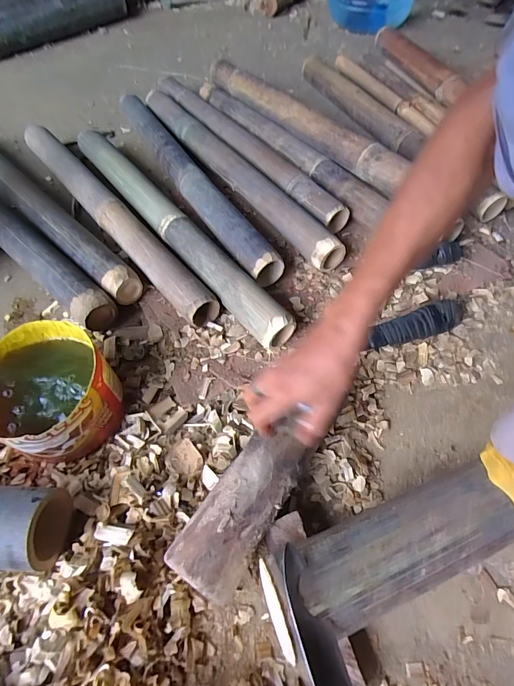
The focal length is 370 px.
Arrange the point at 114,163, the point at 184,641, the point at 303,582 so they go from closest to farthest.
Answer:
the point at 303,582
the point at 184,641
the point at 114,163

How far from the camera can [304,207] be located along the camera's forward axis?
64.4 cm

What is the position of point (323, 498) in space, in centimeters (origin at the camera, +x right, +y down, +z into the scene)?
(7.8, 18.5, 44.2)

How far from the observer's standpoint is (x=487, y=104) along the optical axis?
0.936 feet

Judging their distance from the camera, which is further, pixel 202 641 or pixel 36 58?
pixel 36 58

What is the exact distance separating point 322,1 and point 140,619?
169.1cm

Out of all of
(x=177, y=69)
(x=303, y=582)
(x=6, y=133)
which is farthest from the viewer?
(x=177, y=69)

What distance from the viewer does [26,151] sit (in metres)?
0.854

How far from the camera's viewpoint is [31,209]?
655mm

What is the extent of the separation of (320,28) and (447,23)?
1.259ft

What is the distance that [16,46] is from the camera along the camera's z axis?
3.799 ft

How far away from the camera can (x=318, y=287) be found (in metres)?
0.606

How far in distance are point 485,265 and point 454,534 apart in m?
0.458

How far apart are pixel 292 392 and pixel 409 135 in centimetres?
66.5

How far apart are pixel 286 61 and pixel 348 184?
2.243ft

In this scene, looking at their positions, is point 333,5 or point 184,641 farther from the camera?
point 333,5

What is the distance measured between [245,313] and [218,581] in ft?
1.039

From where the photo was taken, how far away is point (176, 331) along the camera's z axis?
563 mm

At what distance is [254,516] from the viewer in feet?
1.214

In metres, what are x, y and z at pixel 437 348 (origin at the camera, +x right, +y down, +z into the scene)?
(0.262, 0.008, 0.543)

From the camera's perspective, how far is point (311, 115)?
68.8 cm

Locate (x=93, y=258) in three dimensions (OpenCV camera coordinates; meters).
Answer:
(-0.252, -0.130, 0.575)

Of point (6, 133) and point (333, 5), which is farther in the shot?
point (333, 5)
